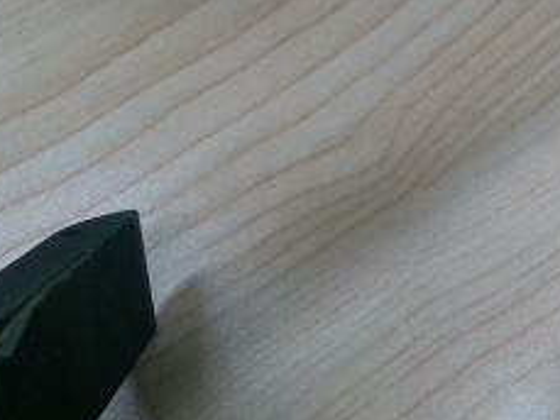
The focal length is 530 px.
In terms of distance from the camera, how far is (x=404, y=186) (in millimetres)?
117

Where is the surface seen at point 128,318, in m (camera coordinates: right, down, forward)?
(-0.023, 0.017, 0.085)

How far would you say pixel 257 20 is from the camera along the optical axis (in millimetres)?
146

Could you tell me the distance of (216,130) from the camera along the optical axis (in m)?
0.13

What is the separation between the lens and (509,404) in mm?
93

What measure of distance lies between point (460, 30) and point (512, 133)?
3.4 cm

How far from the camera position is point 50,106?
5.57 inches

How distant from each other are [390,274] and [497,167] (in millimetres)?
36

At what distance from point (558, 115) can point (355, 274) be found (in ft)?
0.21

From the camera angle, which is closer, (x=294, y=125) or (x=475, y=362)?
(x=475, y=362)

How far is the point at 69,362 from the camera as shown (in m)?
0.07

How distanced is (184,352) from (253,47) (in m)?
0.08

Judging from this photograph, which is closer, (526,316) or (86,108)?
(526,316)

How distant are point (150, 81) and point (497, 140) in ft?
0.28

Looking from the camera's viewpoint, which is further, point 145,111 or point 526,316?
point 145,111

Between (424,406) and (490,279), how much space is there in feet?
0.10

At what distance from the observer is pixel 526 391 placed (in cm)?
9.3

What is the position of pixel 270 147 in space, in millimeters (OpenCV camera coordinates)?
(-2, -14, 127)

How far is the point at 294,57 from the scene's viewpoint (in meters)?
0.14

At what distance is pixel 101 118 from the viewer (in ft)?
0.45

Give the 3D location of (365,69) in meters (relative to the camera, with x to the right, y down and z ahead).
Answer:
(0.022, -0.035, 0.134)
